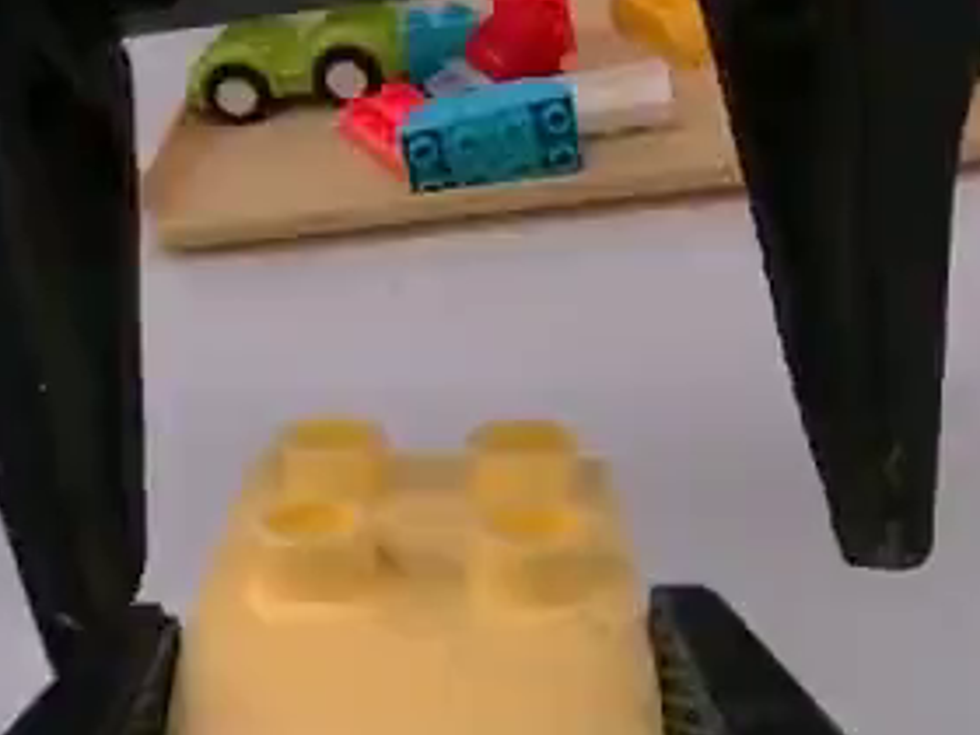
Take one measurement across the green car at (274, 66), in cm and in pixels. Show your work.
Actual size ≈ 9.0 cm
Edges: (191, 83), (400, 41)
Size in pixels = √((400 − 191)² + (83 − 41)²) = 213 px
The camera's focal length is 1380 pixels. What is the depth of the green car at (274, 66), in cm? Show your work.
Depth = focal length × actual size / size in pixels = 1380 × 9.0 / 213 = 58.3 cm
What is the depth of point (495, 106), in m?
0.482
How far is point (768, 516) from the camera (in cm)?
33.9
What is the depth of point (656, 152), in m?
0.494
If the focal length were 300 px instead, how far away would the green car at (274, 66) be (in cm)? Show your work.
Depth = focal length × actual size / size in pixels = 300 × 9.0 / 213 = 12.7 cm
